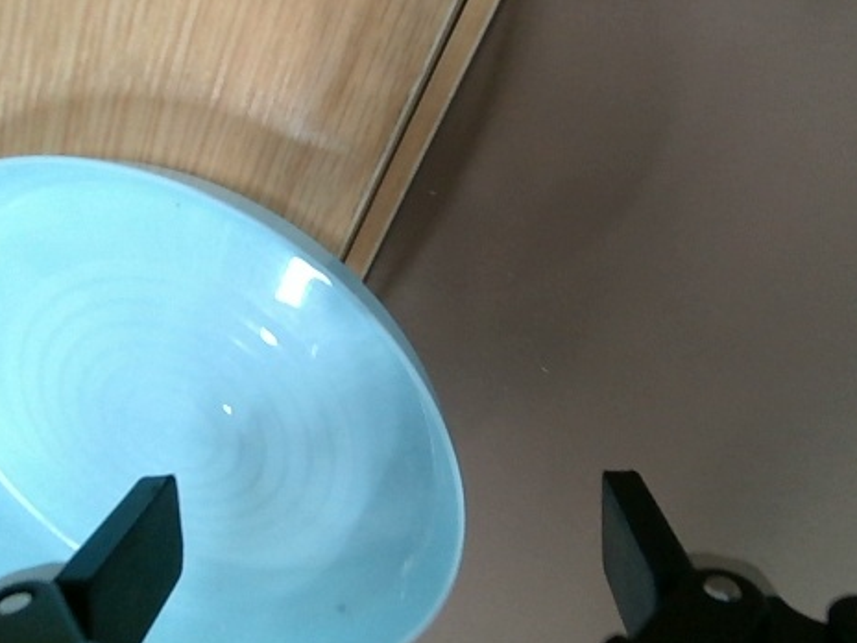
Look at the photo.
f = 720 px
### Which direction along the image's vertical axis must the gripper shift to point at the round glossy pale blue plate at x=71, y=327?
up

### left or right of the jaws: the round glossy pale blue plate
left

### Teleop check — nudging the hand 20 millimetres forward, would it still be short of the round glossy pale blue plate? True or false?
true

